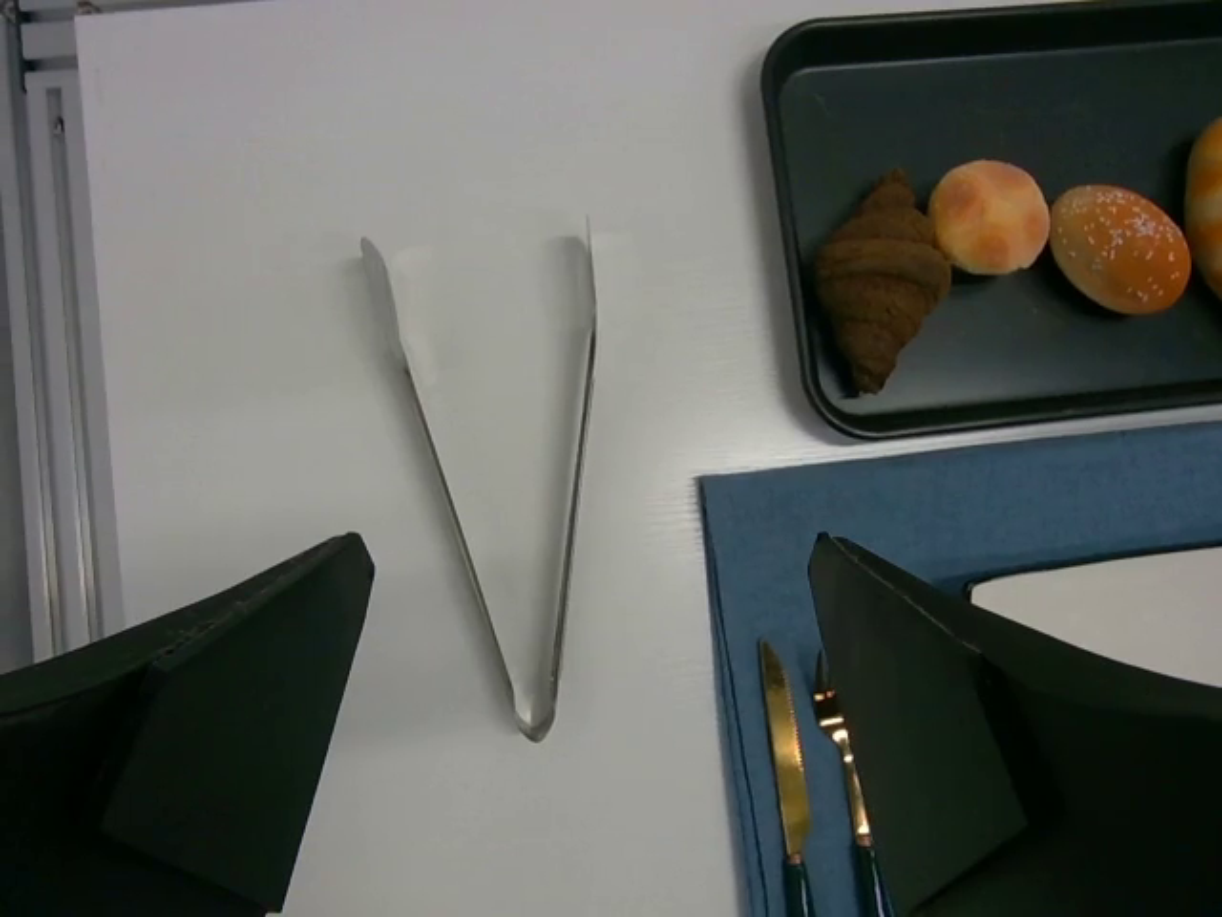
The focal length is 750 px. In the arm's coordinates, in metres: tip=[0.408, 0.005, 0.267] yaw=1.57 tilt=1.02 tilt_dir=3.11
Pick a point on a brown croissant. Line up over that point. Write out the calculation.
Brown croissant: at (881, 268)
Spot straight below the gripper: (581, 566)
Gap right in the image ≈ 0.152 m
Gap up in the image ≈ 0.148 m
Image right, in the arm's axes = (cos(yaw), sin(yaw)) = (cos(1.57), sin(1.57)) = (0.001, 1.000)
Image up, in the arm's axes = (-sin(yaw), cos(yaw)) = (-1.000, 0.001)
Move = gap right × image right + gap up × image up = 0.152 × (0.001, 1.000) + 0.148 × (-1.000, 0.001) = (-0.148, 0.152) m
New position = tip + move = (0.408, 0.005) + (-0.148, 0.152) = (0.260, 0.157) m
Distance to move = √((-0.148)² + 0.152²) = 0.212 m
Lined up before the move (within 0.02 m)? 0.212 ≥ 0.02, so no
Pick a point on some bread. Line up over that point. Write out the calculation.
Bread: at (1117, 247)
Spot straight below the gripper: (581, 566)
Gap right in the image ≈ 0.287 m
Gap up in the image ≈ 0.166 m
Image right, in the arm's axes = (cos(yaw), sin(yaw)) = (cos(1.57), sin(1.57)) = (0.001, 1.000)
Image up, in the arm's axes = (-sin(yaw), cos(yaw)) = (-1.000, 0.001)
Move = gap right × image right + gap up × image up = 0.287 × (0.001, 1.000) + 0.166 × (-1.000, 0.001) = (-0.166, 0.287) m
New position = tip + move = (0.408, 0.005) + (-0.166, 0.287) = (0.242, 0.292) m
Distance to move = √((-0.166)² + 0.287²) = 0.332 m
Lined up before the move (within 0.02 m)? 0.332 ≥ 0.02, so no
